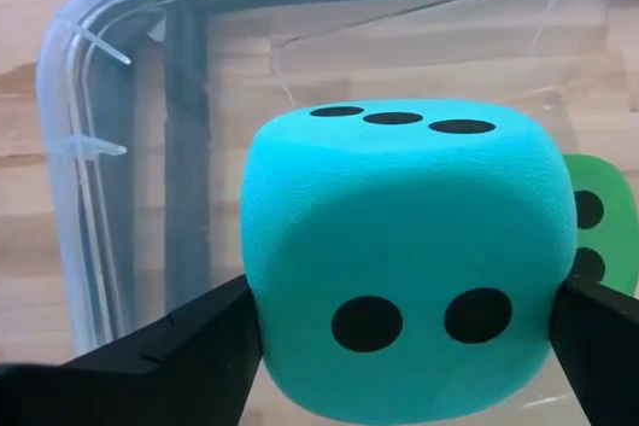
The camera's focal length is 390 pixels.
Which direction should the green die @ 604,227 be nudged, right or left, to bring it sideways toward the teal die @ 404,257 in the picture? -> left
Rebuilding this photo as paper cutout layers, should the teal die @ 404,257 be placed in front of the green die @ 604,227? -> yes
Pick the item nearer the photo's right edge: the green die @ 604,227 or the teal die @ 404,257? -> the green die
